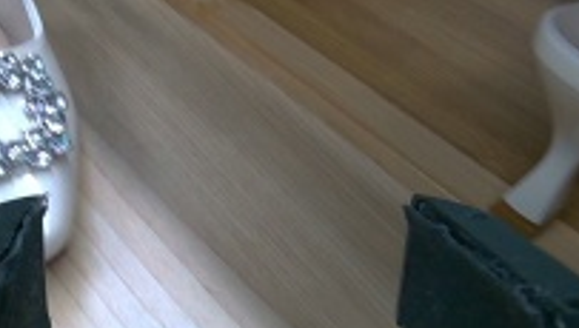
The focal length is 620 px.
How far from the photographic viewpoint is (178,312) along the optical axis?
19.1 centimetres

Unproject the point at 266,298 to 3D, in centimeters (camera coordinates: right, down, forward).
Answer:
(-0.8, 4.3, 19.9)

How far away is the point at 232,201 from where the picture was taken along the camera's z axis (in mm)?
223

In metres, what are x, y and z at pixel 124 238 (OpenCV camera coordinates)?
(-0.057, 0.026, 0.206)

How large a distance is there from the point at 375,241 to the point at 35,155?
0.117 m

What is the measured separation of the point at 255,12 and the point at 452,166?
0.110 metres

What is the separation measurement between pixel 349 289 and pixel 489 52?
13.3 cm

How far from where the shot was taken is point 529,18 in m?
0.303

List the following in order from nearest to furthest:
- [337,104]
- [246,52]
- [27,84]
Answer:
[27,84] → [337,104] → [246,52]

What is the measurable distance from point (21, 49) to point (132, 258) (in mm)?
81

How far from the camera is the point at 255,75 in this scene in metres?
0.268

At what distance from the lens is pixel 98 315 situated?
0.612 ft

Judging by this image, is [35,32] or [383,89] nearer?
[35,32]

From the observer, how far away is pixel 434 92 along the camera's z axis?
26.4cm

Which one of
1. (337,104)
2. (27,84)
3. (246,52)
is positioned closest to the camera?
(27,84)

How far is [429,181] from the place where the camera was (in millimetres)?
231

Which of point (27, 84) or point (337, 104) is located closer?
point (27, 84)

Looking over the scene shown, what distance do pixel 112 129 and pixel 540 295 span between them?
192mm

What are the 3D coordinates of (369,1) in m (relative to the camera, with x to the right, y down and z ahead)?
(0.034, -0.074, 0.301)

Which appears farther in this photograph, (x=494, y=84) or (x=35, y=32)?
(x=494, y=84)

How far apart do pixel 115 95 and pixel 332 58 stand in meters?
0.092

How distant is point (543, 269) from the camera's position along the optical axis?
0.083 m

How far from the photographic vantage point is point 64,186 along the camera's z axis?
0.193 meters
